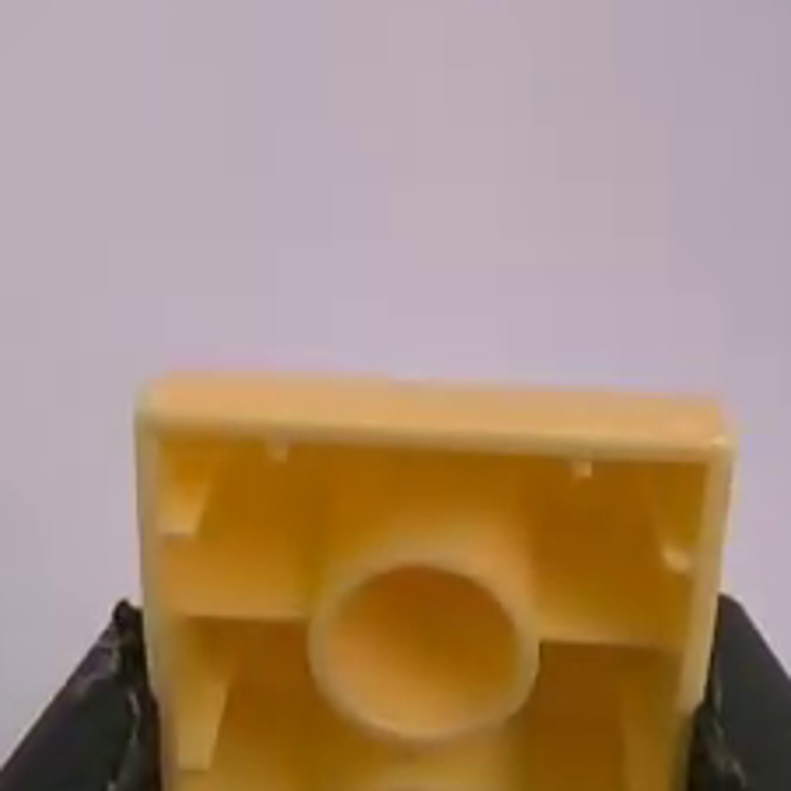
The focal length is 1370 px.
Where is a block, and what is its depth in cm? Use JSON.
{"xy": [421, 691], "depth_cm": 7.8}
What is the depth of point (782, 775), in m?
0.071
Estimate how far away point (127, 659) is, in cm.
8.2
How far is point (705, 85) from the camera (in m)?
0.318
